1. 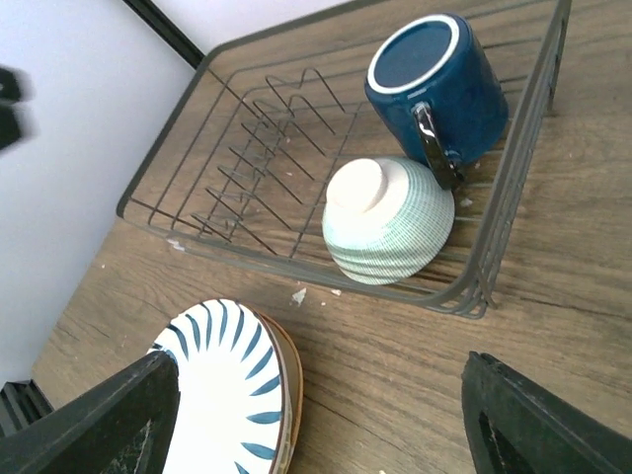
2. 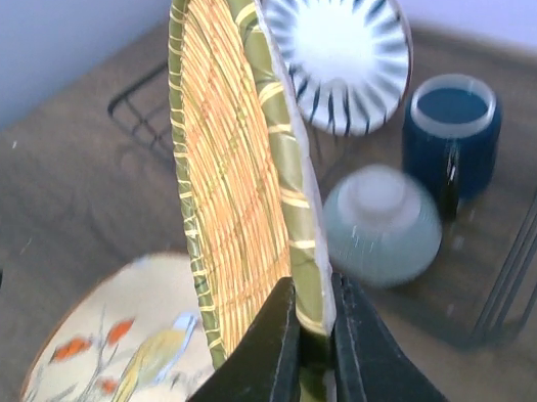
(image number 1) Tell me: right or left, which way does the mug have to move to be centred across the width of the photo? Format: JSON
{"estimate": "left"}
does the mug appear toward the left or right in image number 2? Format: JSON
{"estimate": "right"}
